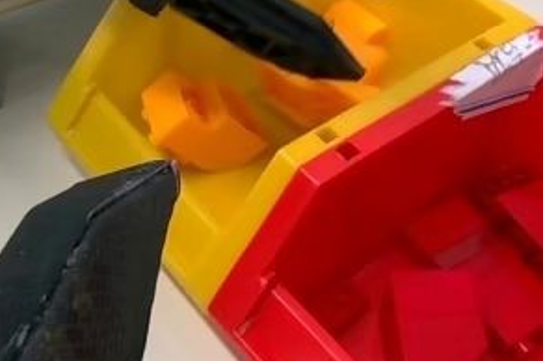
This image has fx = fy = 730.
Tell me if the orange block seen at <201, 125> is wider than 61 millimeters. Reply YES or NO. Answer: NO
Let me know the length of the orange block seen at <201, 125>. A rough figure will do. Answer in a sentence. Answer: I make the orange block seen at <201, 125> about 57 millimeters.
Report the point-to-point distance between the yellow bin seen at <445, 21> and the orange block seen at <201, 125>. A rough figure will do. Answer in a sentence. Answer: I'd say 122 millimeters.
